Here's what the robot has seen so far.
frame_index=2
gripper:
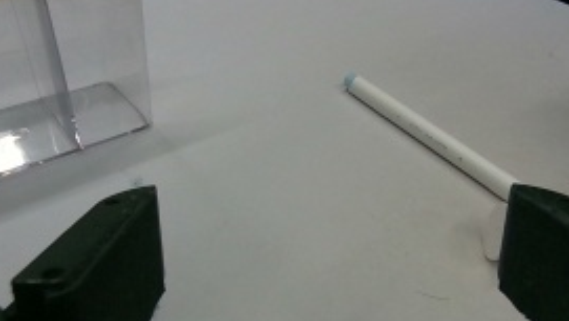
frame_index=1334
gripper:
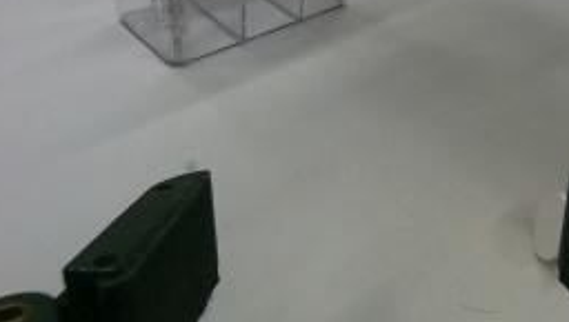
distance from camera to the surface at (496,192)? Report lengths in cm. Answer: 20.4 cm
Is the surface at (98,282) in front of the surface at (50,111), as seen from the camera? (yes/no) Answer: yes
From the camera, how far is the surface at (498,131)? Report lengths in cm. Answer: 23.3 cm
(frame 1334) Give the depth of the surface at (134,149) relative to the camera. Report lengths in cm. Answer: 21.2 cm
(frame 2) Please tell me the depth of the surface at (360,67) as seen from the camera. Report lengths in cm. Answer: 34.7 cm
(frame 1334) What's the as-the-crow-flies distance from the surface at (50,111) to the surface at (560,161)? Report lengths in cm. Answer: 23.8 cm
